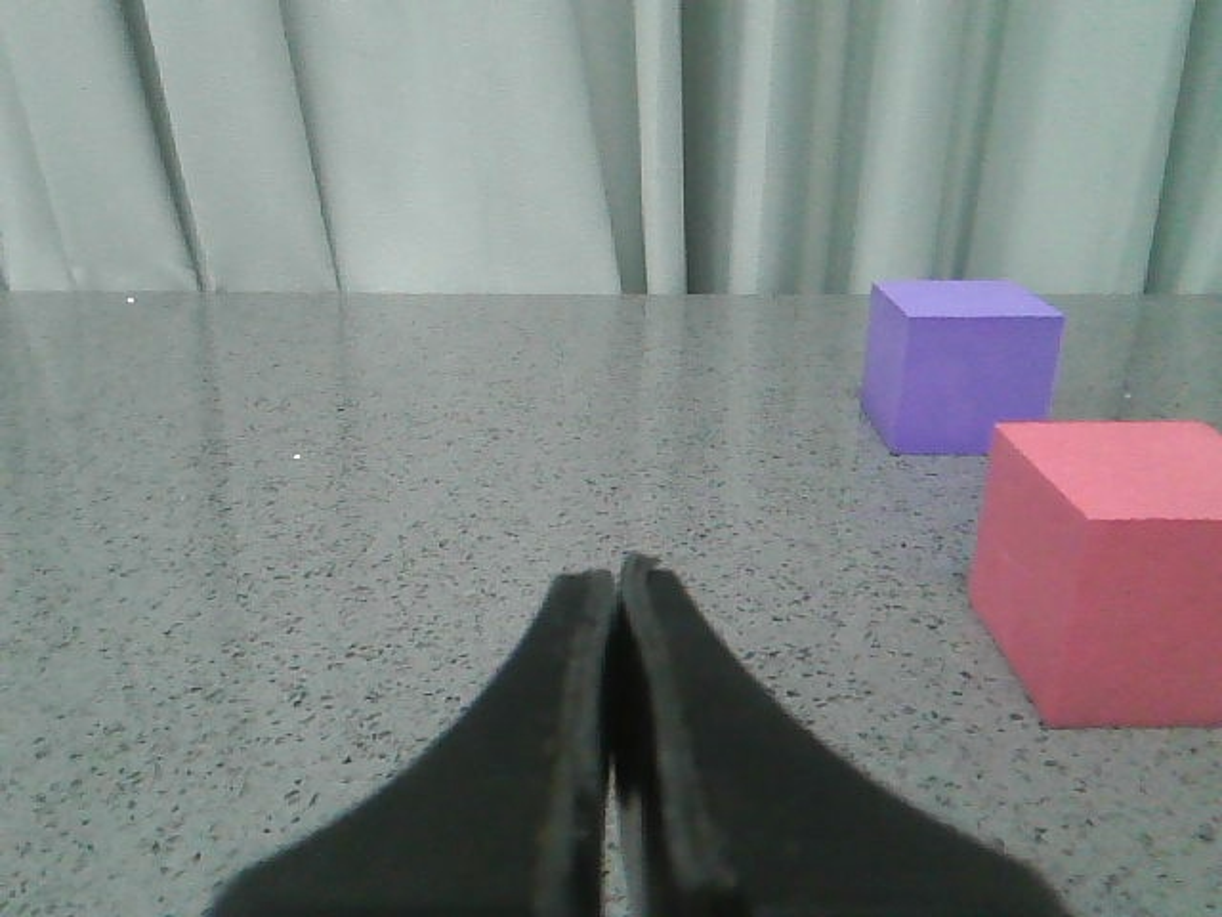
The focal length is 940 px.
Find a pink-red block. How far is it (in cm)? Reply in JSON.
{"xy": [1096, 568], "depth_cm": 22.2}
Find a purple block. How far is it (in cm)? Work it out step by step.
Position in the image: (961, 352)
Edges: (866, 364), (1055, 369)
Apparent size = sqrt((1055 - 866)^2 + (369 - 364)^2) = 189 px
True size: about 7.9 cm
Distance from the camera = focal length * true size / apparent size = 940 * 7.9 / 189 = 39.3 cm
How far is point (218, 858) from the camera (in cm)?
20.3
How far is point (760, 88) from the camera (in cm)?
60.0
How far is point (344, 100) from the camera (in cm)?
61.3
